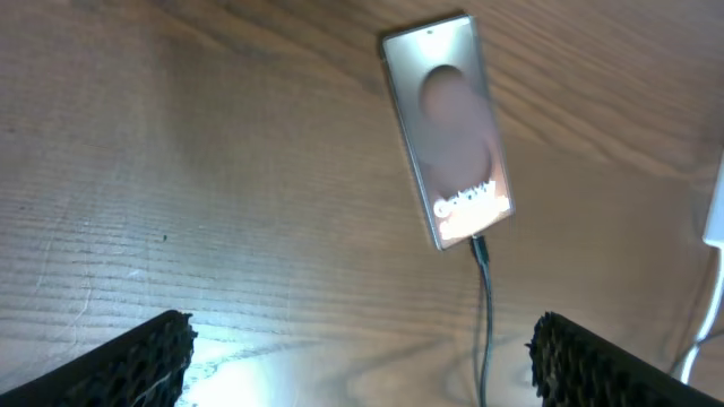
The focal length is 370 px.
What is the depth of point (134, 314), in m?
0.213
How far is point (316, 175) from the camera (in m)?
0.245
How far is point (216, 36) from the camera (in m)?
0.209
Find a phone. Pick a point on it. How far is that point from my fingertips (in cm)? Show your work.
Where the fingertips would meet: pixel (361, 333), depth ~ 9.5 cm
Phone: pixel (431, 54), depth ~ 25.6 cm
Forward = object depth - fingertip depth = 25.6 - 9.5 = 16.1 cm
Right of the fingertips ~ 4.8 cm
Down from the fingertips ~ -13.8 cm
Distance = sqrt(forward**2 + right**2 + down**2) = sqrt(16.1**2 + 4.8**2 + (-13.8)**2) = 21.7 cm
